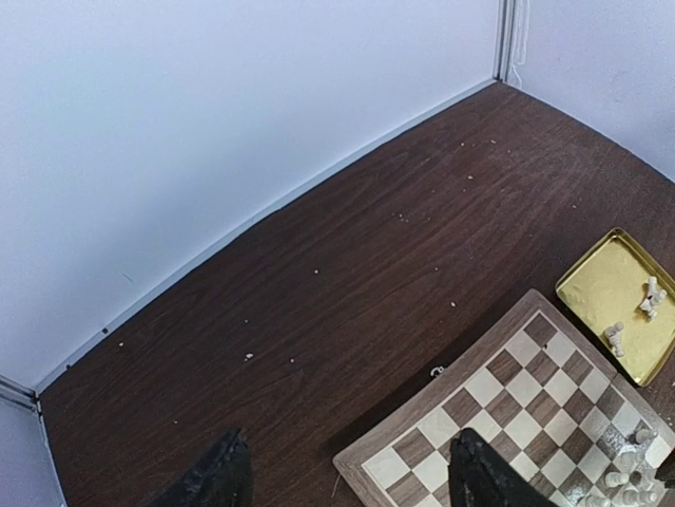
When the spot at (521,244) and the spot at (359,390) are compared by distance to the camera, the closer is the spot at (359,390).
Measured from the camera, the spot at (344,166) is 58.2 centimetres away.
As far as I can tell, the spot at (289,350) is 40.7 centimetres from the camera.
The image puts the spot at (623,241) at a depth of 41.1 centimetres.
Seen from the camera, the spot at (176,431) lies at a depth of 36.2 centimetres.
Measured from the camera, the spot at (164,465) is 33.9 centimetres away.
